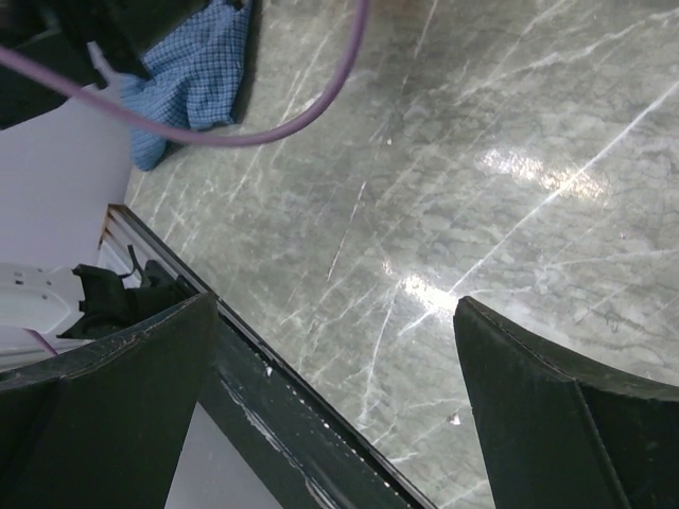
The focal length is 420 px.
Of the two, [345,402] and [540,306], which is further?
[345,402]

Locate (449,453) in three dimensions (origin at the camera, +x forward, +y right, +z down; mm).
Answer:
(331, 81, 160)

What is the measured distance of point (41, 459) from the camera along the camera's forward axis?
67 millimetres

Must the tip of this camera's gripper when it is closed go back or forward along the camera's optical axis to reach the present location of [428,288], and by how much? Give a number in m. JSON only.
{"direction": "forward", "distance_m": 0.202}

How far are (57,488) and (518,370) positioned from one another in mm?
93

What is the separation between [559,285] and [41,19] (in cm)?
36.1

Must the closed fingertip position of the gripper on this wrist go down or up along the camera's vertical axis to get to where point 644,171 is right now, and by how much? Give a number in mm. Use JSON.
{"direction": "up", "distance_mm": 69}

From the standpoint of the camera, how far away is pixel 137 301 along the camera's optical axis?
54.5cm

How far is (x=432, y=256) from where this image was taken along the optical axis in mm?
349

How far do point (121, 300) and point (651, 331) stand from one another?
0.538 m

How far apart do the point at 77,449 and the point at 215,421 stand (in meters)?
0.496

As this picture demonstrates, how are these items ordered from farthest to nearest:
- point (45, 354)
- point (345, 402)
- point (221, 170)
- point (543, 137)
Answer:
point (45, 354), point (221, 170), point (345, 402), point (543, 137)

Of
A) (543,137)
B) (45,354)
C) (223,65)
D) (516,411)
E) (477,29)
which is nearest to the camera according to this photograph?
(516,411)

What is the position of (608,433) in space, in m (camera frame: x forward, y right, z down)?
(0.061, 0.038, 0.027)

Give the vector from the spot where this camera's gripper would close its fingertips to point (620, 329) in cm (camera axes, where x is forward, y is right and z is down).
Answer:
(11.4, 17.9, 3.0)

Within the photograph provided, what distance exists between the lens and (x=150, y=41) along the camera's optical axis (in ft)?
0.880

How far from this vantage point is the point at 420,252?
0.357m

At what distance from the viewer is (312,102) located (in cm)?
45.0

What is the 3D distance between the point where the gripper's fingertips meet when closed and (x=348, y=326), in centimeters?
25.9

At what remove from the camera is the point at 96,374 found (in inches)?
3.18

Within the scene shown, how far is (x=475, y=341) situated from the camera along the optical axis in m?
0.124

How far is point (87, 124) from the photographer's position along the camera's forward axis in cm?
68.3

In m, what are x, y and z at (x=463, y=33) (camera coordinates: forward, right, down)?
(0.341, 0.095, -0.181)

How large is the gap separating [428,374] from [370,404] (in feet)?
0.227

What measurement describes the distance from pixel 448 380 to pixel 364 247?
0.457ft

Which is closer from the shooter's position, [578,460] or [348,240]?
[578,460]

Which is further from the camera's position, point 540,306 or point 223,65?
point 223,65
